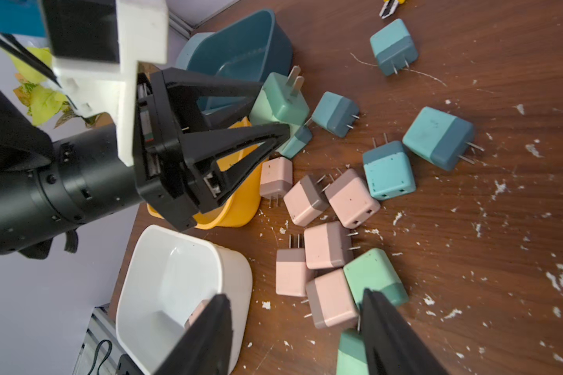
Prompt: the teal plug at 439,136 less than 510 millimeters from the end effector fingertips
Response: yes

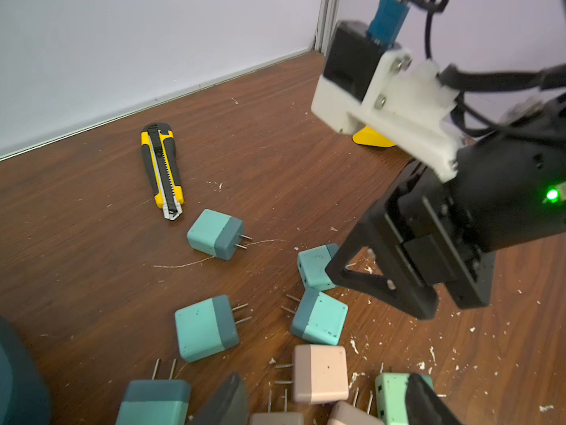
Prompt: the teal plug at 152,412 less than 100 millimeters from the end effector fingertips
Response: no

